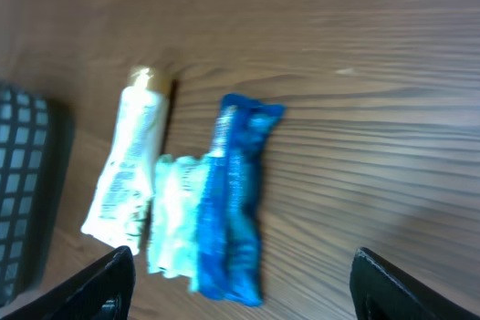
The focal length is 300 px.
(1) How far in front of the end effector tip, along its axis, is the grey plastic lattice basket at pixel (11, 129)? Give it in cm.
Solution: 30.4 cm.
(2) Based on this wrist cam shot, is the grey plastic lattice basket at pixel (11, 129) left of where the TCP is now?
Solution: Yep.
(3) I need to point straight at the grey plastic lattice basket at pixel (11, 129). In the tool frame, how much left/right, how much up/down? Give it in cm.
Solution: Left 31.5 cm; down 6.3 cm.
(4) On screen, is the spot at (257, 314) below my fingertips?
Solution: Yep.
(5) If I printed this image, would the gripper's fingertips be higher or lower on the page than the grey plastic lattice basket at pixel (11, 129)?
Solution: Lower.
